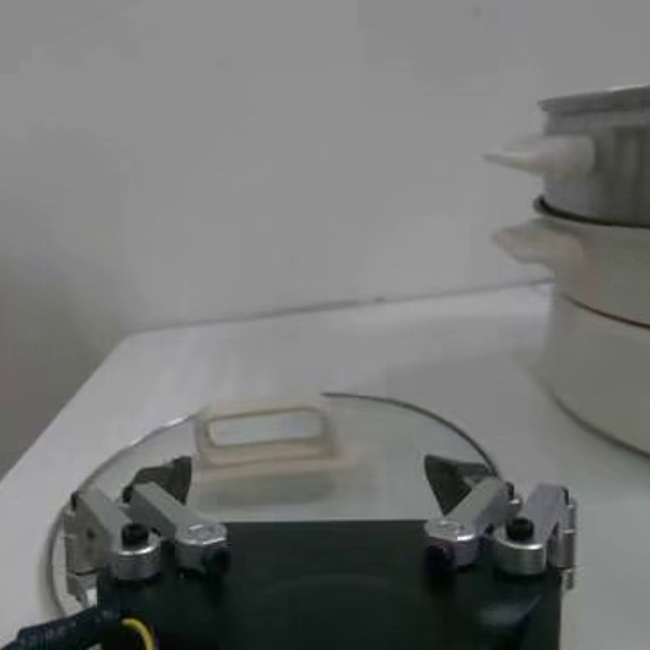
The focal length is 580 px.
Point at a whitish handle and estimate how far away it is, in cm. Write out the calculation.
Position in the image: (553, 156)
Edge pixels: (486, 158), (594, 158)
Span in pixels = 594 - 486 = 108 px
Actual span: about 6.8 cm
Distance = focal length * actual span / span in pixels = 580 * 6.8 / 108 = 36.5 cm
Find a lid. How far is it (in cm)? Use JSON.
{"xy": [311, 460], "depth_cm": 36.7}
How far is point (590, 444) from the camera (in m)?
0.386
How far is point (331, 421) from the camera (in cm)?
35.7
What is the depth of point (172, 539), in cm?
16.3
